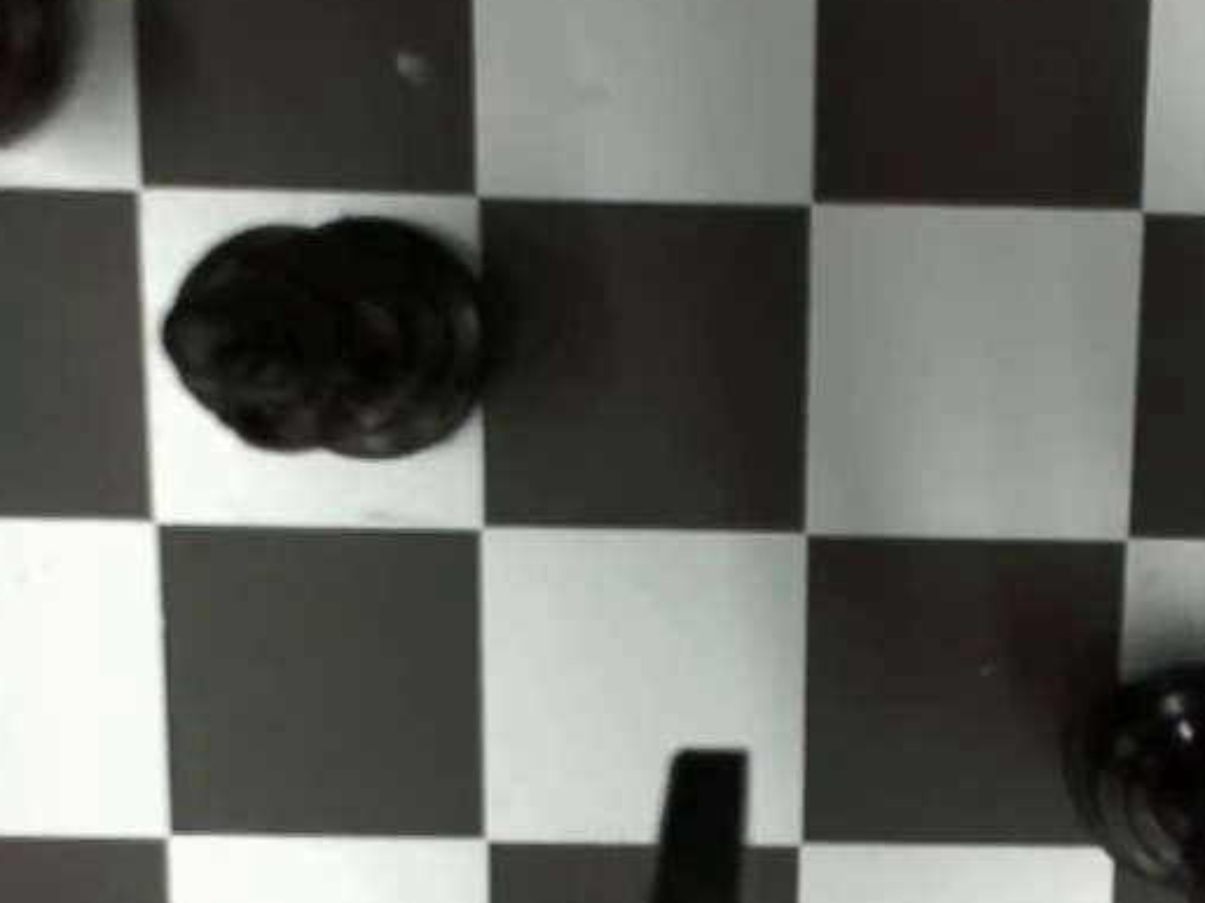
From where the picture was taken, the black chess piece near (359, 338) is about 0.160 m away.
